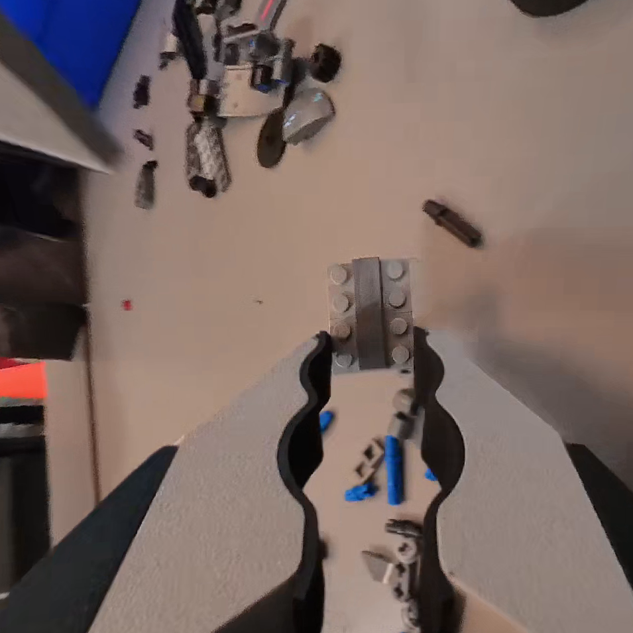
Question: The small grey studded plate assembly at pixel 370,309: less than 0.24 metres from camera?
Answer: yep

Question: Which is nearer to us in this shot, the point at 303,453 or the point at 423,31?
Answer: the point at 303,453

Question: Quick one: depth of the point at 569,630 in metres?
Answer: 0.056 metres

Question: distance camera the point at 632,96
Give it in metres.
Answer: 0.133 metres

Question: depth of the point at 73,261 relative to the point at 126,394, how much more
Give it in metres.
Answer: 0.101 metres

Question: Please give distance of the point at 303,453 from the small grey studded plate assembly at pixel 370,309. Give it in metres.
Answer: 0.061 metres

Question: how far the point at 423,31 from the point at 73,261
Give it in metres.
Answer: 0.402 metres

Question: What is the distance between the camera and the point at 139,494 in metres?
Answer: 0.084 metres

